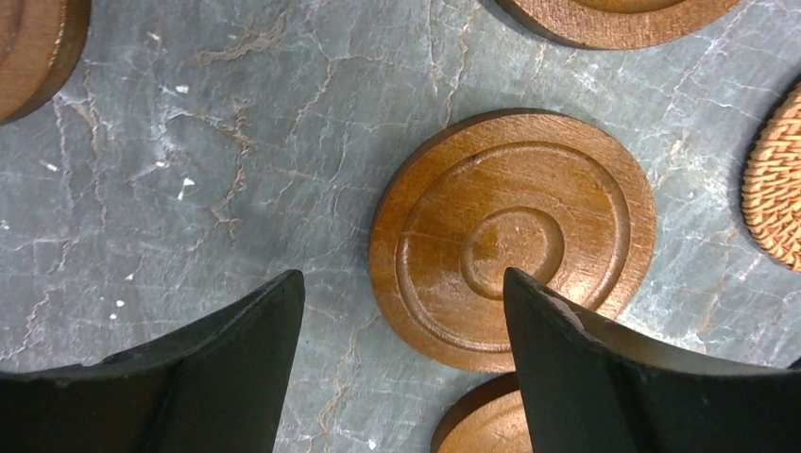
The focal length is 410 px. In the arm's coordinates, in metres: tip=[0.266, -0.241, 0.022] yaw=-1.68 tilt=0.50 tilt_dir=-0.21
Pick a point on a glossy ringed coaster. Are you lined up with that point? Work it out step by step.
Glossy ringed coaster: pixel (593, 24)
Going straight down, the gripper lands at: (401, 273)
Gap right in the picture: about 0.058 m
Gap up in the picture: about 0.084 m
Picture right, in the arm's axes = (cos(yaw), sin(yaw)) = (cos(-1.68), sin(-1.68)) = (-0.109, -0.994)
Picture up, in the arm's axes = (-sin(yaw), cos(yaw)) = (0.994, -0.109)
Move = gap right * picture right + gap up * picture up = 0.058 * (-0.109, -0.994) + 0.084 * (0.994, -0.109) = (0.077, -0.067) m
Goal = tip + move = (0.266, -0.241) + (0.077, -0.067) = (0.343, -0.308) m
Length of the move = sqrt(0.077^2 + (-0.067)^2) = 0.102 m
Lined up (within 0.02 m)? 0.102 >= 0.02, so no
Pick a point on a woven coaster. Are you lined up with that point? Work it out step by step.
Woven coaster: pixel (772, 179)
Going straight down, the gripper lands at: (401, 273)
Gap right in the picture: about 0.142 m
Gap up in the picture: about 0.032 m
Picture right, in the arm's axes = (cos(yaw), sin(yaw)) = (cos(-1.68), sin(-1.68)) = (-0.109, -0.994)
Picture up, in the arm's axes = (-sin(yaw), cos(yaw)) = (0.994, -0.109)
Move = gap right * picture right + gap up * picture up = 0.142 * (-0.109, -0.994) + 0.032 * (0.994, -0.109) = (0.016, -0.145) m
Goal = tip + move = (0.266, -0.241) + (0.016, -0.145) = (0.282, -0.386) m
Length of the move = sqrt(0.016^2 + (-0.145)^2) = 0.146 m
Lined up (within 0.02 m)? 0.146 >= 0.02, so no
